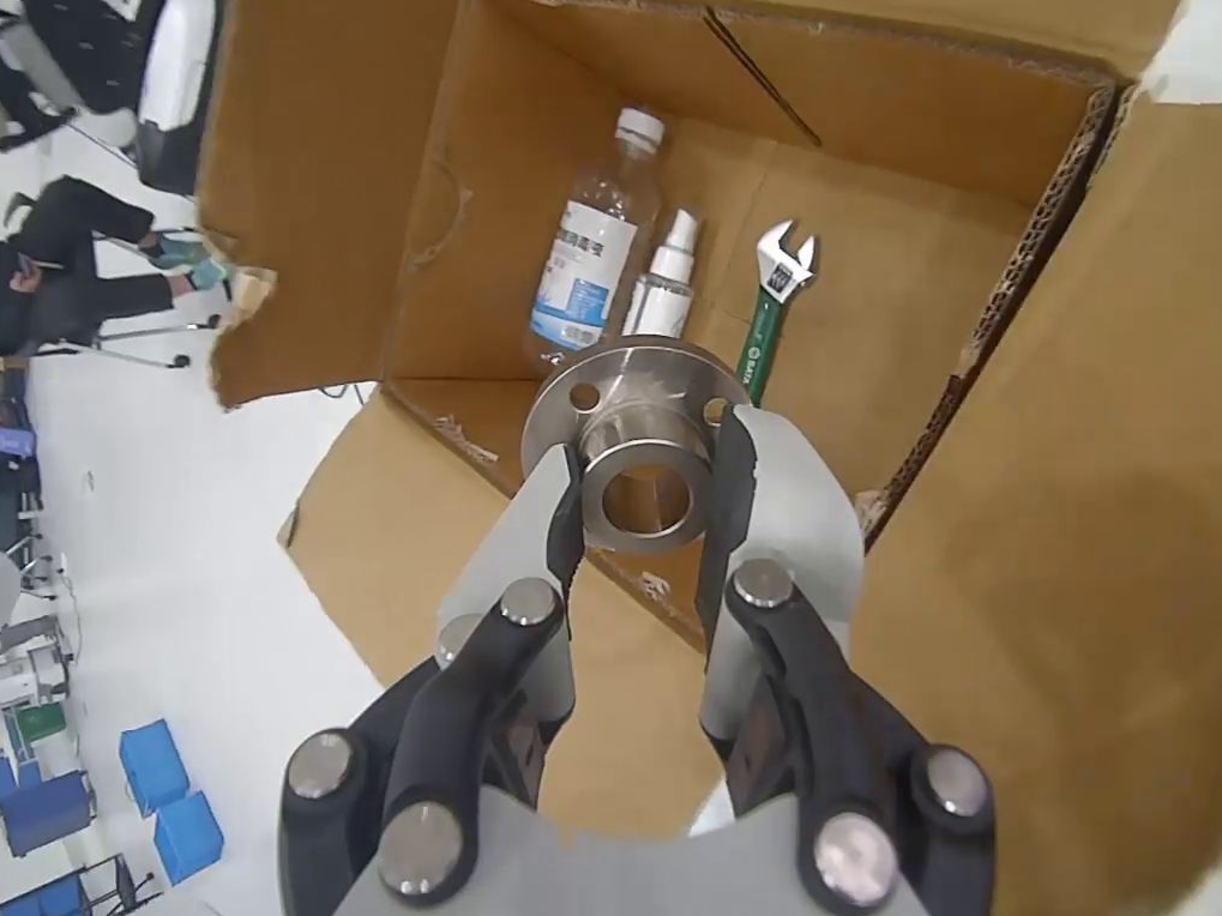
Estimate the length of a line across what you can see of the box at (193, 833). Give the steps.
True size ≈ 29.2 cm
Edges: (157, 850), (217, 823)
Size in pixels = √((217 - 157)² + (850 - 823)²) = 66 px
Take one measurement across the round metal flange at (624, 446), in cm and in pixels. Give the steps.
True size ≈ 4.9 cm
Edges: (590, 545), (663, 336)
Size in pixels = √((663 - 590)² + (545 - 336)²) = 221 px
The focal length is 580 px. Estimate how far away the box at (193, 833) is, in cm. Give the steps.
Distance = focal length × true size / size in pixels = 580 × 29.2 / 66 = 256.6 cm
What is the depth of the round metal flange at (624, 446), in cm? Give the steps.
Distance = focal length × true size / size in pixels = 580 × 4.9 / 221 = 12.9 cm
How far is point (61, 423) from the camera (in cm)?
323.9
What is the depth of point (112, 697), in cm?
330.9
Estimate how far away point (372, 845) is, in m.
0.062
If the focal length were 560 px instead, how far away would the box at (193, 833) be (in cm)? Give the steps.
Distance = focal length × true size / size in pixels = 560 × 29.2 / 66 = 247.8 cm
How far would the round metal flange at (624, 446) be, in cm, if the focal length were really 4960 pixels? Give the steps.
Distance = focal length × true size / size in pixels = 4960 × 4.9 / 221 = 110.0 cm
